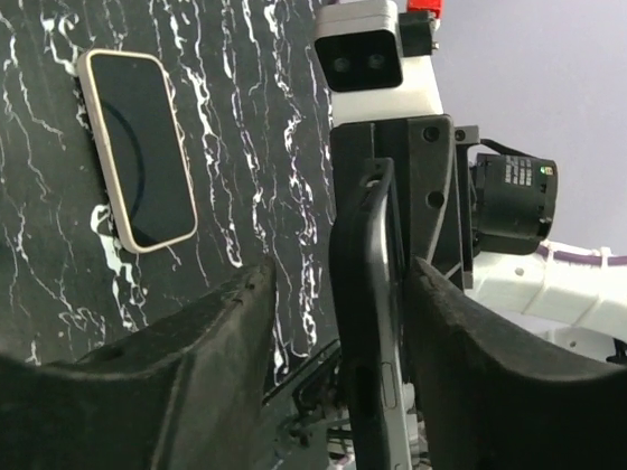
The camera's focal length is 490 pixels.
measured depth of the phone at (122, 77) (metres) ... 0.361
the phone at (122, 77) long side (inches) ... 6.0
